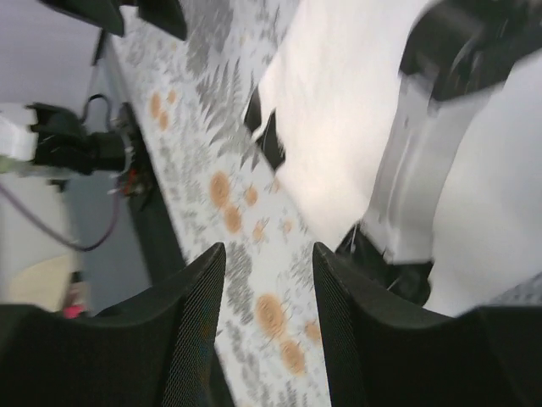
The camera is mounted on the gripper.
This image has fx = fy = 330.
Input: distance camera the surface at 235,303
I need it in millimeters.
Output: Approximately 353 mm.
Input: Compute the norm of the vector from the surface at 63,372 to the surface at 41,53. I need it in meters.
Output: Approximately 0.820 m.
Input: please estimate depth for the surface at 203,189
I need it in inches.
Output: Approximately 15.6 in.
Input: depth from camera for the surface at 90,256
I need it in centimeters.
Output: Approximately 78.7 cm.
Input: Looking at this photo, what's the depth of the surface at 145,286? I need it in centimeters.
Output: Approximately 53.6 cm.
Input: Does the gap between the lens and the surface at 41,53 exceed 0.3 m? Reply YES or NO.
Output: YES.
